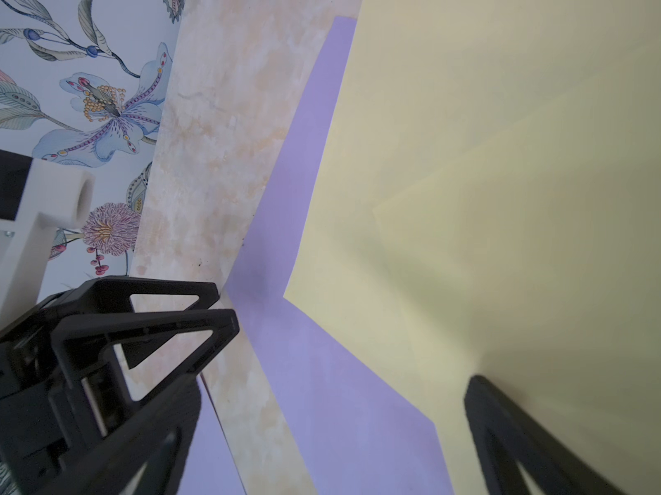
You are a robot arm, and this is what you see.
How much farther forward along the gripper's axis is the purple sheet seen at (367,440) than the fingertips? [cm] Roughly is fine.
1
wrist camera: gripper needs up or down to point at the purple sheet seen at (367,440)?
down
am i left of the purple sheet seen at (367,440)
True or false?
True.
